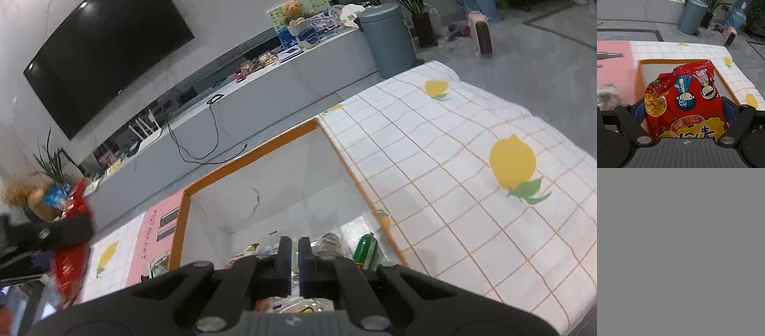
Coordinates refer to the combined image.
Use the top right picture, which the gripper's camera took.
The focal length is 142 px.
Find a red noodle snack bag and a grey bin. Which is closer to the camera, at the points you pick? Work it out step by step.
Red noodle snack bag: pixel (684, 99), depth: about 12.5 cm
Grey bin: pixel (692, 16), depth: about 148.6 cm
Compare the depths: 12.5 < 148.6
Answer: red noodle snack bag
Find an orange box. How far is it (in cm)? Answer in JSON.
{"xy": [667, 61], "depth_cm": 34.4}
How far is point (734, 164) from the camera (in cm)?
4.4
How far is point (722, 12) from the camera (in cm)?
219.0
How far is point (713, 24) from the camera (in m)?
2.17
